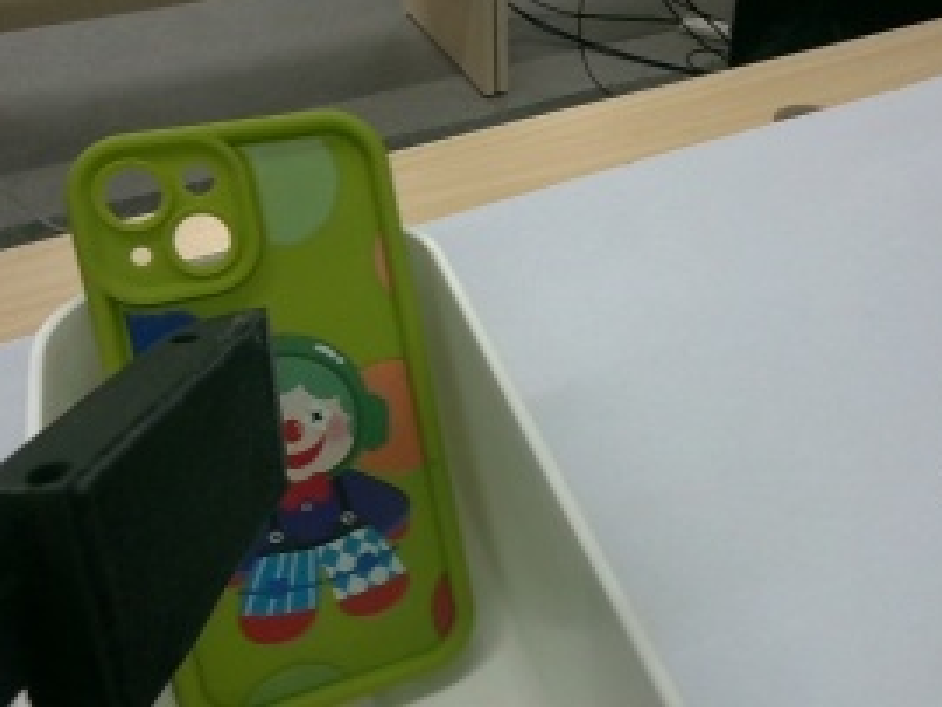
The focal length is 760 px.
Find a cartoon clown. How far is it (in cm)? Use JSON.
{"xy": [337, 523], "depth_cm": 19.7}
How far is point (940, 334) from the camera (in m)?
0.32
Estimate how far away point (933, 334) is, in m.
0.32
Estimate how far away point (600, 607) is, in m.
0.14
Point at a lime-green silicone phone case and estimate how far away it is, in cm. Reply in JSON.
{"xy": [341, 610], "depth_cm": 19.8}
